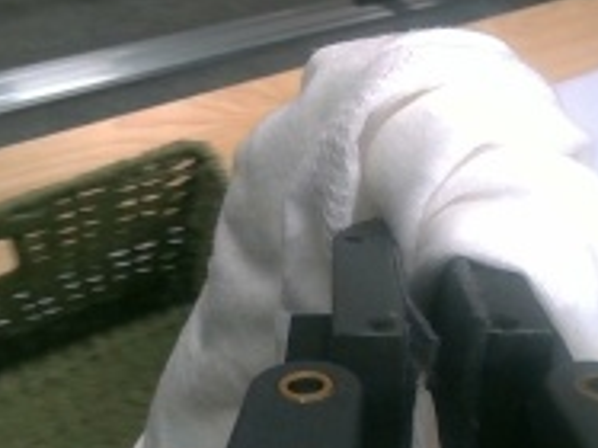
the cloth at column 426, row 155 depth (from camera) (millimetres): 117
the spot at pixel column 23, row 129 → the cloth at column 426, row 155 length (millimetres): 1334
range the spot at pixel column 532, row 46 to the spot at pixel column 462, row 8 (millimetres): 1213
more distant: the spot at pixel column 91, row 273 or the spot at pixel column 23, row 129: spot at pixel column 23, row 129
real distance the spot at pixel column 334, row 1 to the spot at pixel column 91, row 273 (millimetres): 1461
distance from camera to the spot at pixel column 462, row 8 (millimetres): 1783
closer: the spot at pixel column 171, row 337 or the spot at pixel column 334, row 1: spot at pixel column 171, row 337
